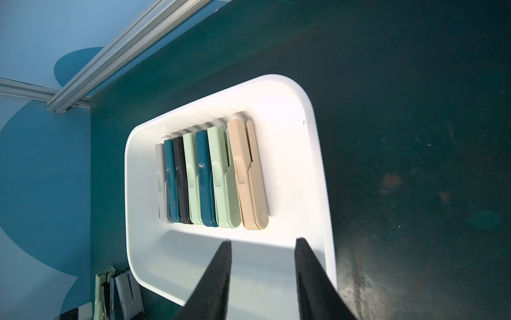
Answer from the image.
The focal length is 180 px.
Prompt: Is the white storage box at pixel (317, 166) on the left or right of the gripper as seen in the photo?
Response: right

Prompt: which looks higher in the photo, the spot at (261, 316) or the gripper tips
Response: the gripper tips

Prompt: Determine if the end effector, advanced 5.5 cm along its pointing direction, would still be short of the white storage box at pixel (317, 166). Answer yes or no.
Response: yes

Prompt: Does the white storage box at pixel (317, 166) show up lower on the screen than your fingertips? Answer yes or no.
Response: no

